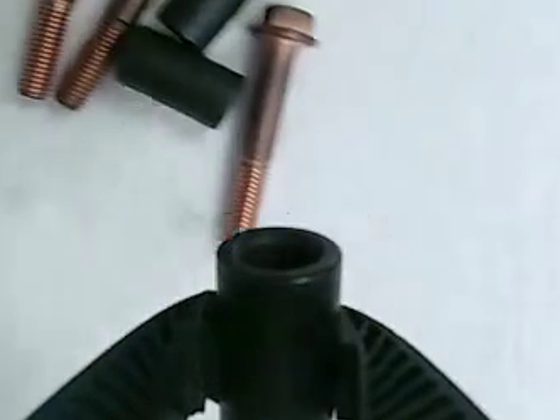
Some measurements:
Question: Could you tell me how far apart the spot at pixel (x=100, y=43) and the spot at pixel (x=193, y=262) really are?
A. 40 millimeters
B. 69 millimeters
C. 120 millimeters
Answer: B

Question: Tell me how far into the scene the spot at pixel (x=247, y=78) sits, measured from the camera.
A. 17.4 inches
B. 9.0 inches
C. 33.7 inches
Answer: B

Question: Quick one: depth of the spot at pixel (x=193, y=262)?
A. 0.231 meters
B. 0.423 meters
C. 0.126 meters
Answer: A

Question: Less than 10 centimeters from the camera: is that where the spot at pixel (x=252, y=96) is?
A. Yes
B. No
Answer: B

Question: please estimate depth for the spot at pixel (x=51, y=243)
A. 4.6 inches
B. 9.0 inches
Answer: B

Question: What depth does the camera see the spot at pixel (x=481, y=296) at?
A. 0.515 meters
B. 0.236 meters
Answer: B

